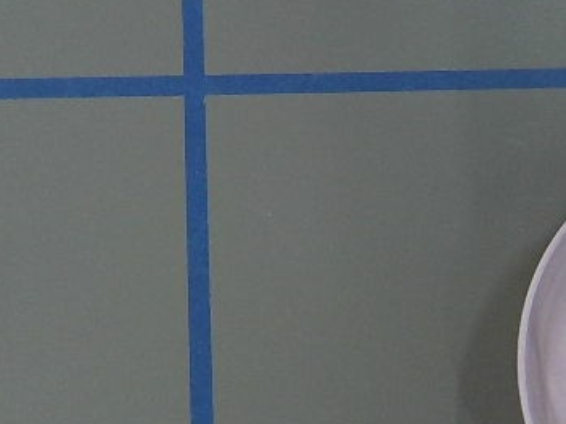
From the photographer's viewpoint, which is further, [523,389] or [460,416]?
[460,416]

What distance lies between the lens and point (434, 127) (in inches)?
14.64

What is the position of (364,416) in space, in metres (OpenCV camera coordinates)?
(0.038, 0.097, 0.350)

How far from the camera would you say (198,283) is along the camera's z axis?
35.7 cm

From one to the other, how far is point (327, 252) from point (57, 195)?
13.3 cm

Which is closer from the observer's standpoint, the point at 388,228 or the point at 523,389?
the point at 523,389

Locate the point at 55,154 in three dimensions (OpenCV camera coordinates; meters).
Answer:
(-0.110, -0.028, 0.363)

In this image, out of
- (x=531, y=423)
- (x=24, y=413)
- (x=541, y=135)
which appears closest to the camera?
(x=531, y=423)

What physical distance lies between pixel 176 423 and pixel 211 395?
2.0cm

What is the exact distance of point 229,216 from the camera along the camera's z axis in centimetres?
36.2

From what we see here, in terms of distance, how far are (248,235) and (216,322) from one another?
0.145ft

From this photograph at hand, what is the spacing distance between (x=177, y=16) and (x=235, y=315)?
15.2cm

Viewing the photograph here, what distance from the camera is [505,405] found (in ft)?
1.160

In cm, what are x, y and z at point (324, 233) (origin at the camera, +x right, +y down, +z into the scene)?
(2.0, 1.1, 36.2)

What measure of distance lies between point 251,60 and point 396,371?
16.8 cm

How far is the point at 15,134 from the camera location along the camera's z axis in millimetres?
364

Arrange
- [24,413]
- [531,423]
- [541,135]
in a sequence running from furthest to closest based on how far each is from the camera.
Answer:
[541,135]
[24,413]
[531,423]

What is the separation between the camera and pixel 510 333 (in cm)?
35.9

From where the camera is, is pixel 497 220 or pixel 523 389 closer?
pixel 523 389

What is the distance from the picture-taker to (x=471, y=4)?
382 mm

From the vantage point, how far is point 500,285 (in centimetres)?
36.2

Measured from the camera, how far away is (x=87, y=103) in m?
0.367

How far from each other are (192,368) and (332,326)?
0.069 metres
